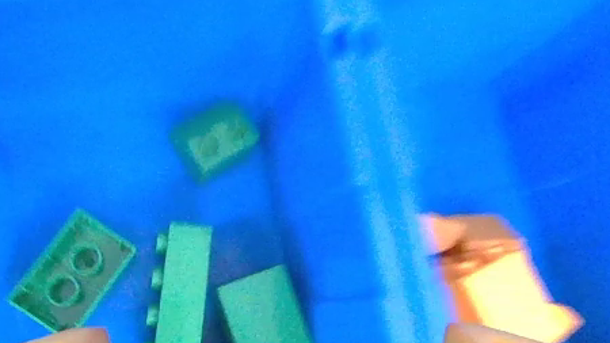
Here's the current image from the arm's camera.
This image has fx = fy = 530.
**Question:** Is a right pan the correct fix for the blue tray located at x=514, y=87 being off-centre? Answer in JSON.
**Answer:** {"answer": "yes"}

**Question:** Hit the blue tray located at x=514, y=87 sideways toward the nearest side edge of the frame. Which way is that, left or right? Answer in JSON.
**Answer:** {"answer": "right"}

